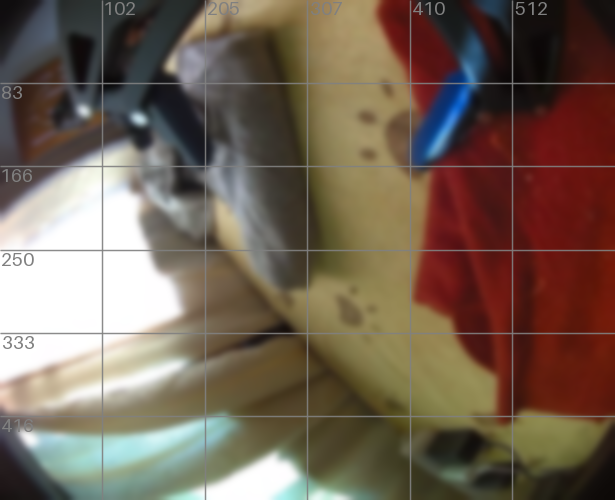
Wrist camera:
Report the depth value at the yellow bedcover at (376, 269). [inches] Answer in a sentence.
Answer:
Its depth is about 7.4 inches.
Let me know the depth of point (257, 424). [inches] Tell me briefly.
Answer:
About 9.6 inches from the camera.
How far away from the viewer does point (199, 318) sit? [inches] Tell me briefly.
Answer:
Roughly 14.3 inches.
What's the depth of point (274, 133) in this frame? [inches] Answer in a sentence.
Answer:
Point (274, 133) sits about 7.0 inches away.
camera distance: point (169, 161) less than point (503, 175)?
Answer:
No.
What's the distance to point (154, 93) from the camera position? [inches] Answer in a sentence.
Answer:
I'd say 2.1 inches.
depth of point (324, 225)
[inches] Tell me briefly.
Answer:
Close to 8.5 inches.
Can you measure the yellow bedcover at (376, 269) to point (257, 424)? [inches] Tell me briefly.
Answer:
roughly 10.5 inches
